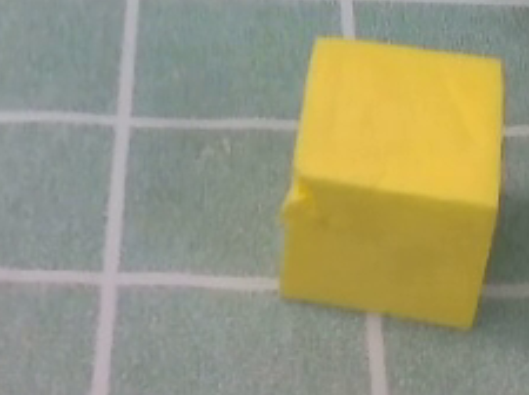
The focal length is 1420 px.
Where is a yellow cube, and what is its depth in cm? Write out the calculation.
Pixel: (391, 205)
Endpoints: (372, 310), (417, 49)
Size in the image = sqrt((417 - 372)**2 + (310 - 49)**2) = 265 px
Physical size ~ 4.8 cm
Distance from the camera = focal length * physical size / size in the image = 1420 * 4.8 / 265 = 25.7 cm
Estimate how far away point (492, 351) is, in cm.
25.4
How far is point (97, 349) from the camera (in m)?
0.252
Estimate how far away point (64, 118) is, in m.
0.293
